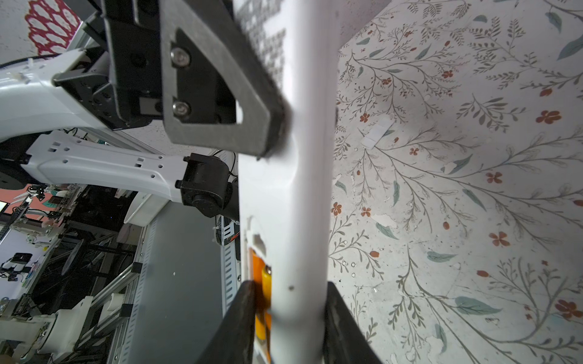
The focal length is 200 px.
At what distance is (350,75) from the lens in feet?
1.43

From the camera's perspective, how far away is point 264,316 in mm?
80

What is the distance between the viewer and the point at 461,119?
26.6 cm

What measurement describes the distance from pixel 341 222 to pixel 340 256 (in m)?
0.04

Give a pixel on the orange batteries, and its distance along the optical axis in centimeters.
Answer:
(264, 284), 8.1 centimeters

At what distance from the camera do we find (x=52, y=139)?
0.29m

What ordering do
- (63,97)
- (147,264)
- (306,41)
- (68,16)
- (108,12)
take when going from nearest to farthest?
(306,41)
(108,12)
(63,97)
(68,16)
(147,264)

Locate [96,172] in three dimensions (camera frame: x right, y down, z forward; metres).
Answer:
(-0.284, -0.006, 0.301)

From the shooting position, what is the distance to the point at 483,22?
1.001 ft

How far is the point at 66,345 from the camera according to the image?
616mm

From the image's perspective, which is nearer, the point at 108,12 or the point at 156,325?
the point at 108,12

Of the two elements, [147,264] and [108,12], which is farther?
[147,264]

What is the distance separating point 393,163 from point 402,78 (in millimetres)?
158

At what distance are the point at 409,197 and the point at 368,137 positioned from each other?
0.12 metres

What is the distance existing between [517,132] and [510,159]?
0.106 ft

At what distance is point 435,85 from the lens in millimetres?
309

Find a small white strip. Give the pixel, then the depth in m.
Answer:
(375,135), 0.334 m

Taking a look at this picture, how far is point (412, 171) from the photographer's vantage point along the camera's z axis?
27.6 cm

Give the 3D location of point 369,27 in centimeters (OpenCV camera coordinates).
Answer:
(18.4, -31.9, 46.6)
